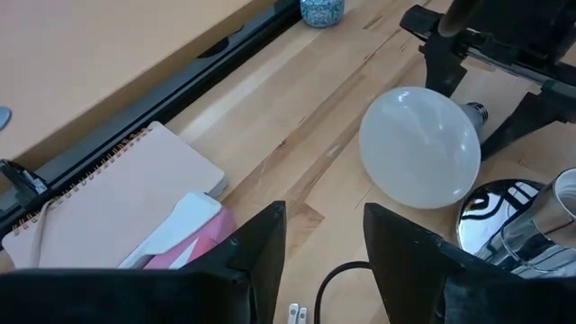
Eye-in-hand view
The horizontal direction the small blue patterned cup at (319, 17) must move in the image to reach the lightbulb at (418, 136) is right.
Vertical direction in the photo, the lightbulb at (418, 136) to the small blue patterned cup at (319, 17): up.
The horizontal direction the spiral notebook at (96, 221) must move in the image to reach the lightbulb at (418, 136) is right.
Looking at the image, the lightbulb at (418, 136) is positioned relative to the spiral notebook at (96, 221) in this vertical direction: up.
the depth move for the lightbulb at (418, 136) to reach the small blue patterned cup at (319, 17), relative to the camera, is farther
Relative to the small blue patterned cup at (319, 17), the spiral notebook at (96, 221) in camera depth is closer.
